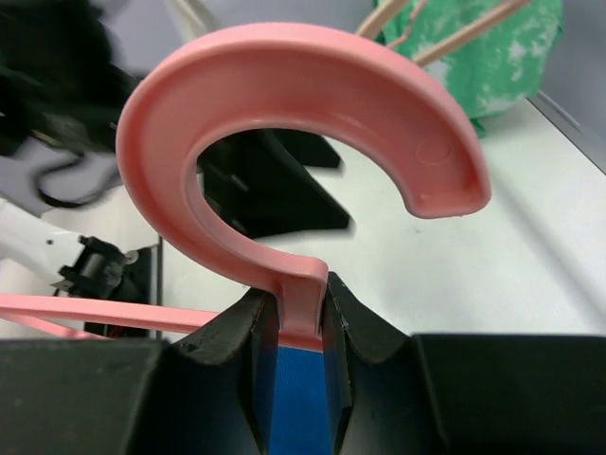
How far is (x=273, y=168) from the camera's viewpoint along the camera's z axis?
21.3 centimetres

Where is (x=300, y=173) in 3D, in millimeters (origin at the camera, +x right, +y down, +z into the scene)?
(1, -30, 219)

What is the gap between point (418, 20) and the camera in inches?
19.30

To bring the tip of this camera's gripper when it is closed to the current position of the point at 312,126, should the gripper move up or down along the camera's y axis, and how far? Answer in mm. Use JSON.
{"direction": "up", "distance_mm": 40}

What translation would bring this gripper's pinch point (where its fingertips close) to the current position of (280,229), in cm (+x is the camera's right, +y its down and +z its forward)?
(-1.2, -1.8, 9.2)

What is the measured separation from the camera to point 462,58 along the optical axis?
52.6cm

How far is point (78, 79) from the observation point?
0.199 m

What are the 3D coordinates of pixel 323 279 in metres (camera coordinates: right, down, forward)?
(0.007, 0.016, 0.111)

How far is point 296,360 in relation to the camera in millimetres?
458

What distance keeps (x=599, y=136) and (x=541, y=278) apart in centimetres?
27.6

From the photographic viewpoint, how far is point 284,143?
30.7 cm

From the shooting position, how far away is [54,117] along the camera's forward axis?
0.217 m

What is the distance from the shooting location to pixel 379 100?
0.068 m

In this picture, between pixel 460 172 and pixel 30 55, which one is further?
pixel 30 55

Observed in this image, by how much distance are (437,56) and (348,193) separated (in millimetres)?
288

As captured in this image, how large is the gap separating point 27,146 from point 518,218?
1.891ft

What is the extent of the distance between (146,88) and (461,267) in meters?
0.518

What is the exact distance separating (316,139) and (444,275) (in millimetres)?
310

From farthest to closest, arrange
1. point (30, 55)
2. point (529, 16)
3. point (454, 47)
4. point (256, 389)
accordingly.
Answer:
1. point (529, 16)
2. point (454, 47)
3. point (30, 55)
4. point (256, 389)

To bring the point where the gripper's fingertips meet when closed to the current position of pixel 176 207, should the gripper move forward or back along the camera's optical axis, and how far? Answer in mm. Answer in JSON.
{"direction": "back", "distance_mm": 58}

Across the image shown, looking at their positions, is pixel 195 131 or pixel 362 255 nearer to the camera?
pixel 195 131

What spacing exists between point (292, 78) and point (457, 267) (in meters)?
0.507

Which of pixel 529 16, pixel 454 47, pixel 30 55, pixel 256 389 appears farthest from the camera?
pixel 529 16

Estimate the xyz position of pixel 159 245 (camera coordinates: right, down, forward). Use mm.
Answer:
(-251, 34, 667)

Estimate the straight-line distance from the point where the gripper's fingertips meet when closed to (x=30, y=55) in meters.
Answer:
0.174

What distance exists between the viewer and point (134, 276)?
0.625 meters

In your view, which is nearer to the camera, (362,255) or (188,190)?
(188,190)
